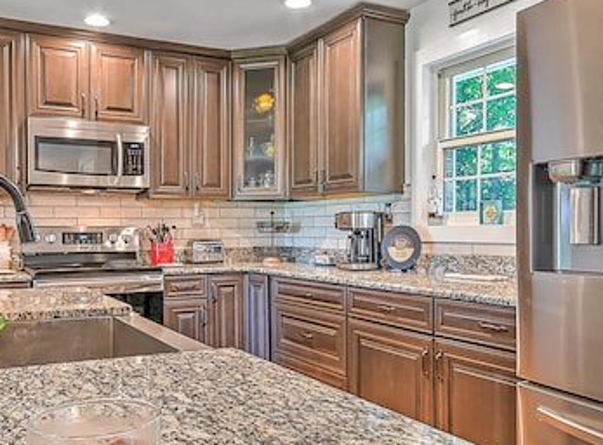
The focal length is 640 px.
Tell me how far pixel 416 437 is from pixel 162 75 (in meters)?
3.97

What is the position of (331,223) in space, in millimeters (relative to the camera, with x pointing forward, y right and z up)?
(4422, 206, -7)

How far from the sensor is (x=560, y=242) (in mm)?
1921

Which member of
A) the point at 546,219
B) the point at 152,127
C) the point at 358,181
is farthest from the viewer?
the point at 152,127

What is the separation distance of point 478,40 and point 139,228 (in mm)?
2623

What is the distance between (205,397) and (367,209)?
318 centimetres

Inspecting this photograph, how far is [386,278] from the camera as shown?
309cm

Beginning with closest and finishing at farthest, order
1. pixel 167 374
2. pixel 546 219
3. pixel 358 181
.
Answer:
pixel 167 374, pixel 546 219, pixel 358 181

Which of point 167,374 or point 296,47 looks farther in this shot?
point 296,47

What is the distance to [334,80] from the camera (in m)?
3.90

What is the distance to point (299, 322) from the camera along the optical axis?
11.9 ft

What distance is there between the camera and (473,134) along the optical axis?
3.35 m

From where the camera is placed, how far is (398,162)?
12.2 feet

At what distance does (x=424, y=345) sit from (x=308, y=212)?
218cm

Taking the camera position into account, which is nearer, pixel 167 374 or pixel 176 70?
pixel 167 374

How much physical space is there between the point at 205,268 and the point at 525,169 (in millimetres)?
2557

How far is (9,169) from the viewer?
3885 millimetres

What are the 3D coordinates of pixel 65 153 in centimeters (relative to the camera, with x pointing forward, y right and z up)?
(402, -146, 42)

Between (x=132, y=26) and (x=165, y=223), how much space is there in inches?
54.2

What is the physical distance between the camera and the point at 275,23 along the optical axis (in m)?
4.01

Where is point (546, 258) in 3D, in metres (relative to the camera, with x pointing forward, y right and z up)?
(1.92, 0.74, -0.11)

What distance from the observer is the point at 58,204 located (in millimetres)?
4325
